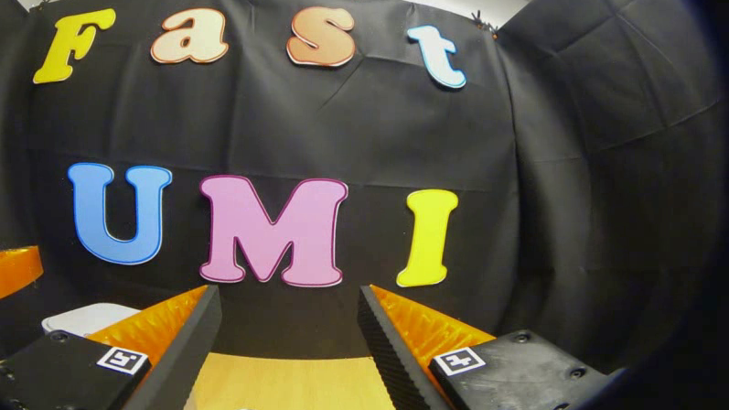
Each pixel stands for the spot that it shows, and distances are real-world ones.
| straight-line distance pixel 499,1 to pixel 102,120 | 254.0 cm. |
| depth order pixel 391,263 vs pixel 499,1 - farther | Pixel 499,1. |
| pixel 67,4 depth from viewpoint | 33.1 cm. |
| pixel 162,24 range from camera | 56.0 cm. |
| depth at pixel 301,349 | 75.8 cm. |
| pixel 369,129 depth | 81.1 cm. |
